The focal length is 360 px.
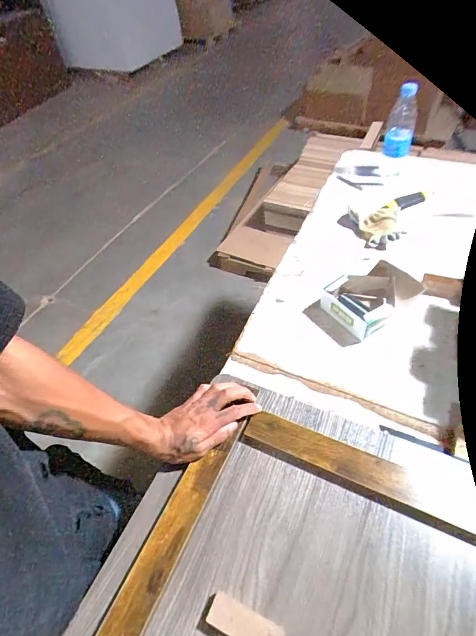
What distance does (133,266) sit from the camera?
203.9cm

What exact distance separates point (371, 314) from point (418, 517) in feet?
0.984

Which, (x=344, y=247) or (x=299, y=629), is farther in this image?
(x=344, y=247)

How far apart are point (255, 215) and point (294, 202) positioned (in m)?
0.253

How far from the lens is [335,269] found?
749 millimetres

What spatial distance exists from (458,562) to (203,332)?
1.401 metres

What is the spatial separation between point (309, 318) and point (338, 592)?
1.360 feet

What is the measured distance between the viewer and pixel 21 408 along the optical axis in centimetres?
35.5

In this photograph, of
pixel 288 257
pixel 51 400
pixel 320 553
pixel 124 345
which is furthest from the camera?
pixel 124 345

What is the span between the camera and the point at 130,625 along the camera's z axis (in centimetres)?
39.7

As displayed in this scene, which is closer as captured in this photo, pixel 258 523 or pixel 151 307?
pixel 258 523

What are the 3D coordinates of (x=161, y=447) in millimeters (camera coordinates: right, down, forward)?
(-104, 176, 491)

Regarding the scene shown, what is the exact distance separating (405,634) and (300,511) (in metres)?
0.153

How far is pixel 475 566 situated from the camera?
0.402 meters

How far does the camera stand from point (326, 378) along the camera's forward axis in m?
0.599

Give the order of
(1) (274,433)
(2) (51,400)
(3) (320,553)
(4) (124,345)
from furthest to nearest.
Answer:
(4) (124,345)
(1) (274,433)
(3) (320,553)
(2) (51,400)

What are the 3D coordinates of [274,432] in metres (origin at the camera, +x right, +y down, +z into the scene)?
(0.052, 0.164, 0.521)

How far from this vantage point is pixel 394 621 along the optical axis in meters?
0.389

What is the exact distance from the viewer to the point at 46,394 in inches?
14.48

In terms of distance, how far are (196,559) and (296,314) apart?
0.424 m

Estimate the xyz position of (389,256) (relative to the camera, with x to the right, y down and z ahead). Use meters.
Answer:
(0.319, -0.129, 0.762)

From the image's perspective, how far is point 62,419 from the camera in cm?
38.3
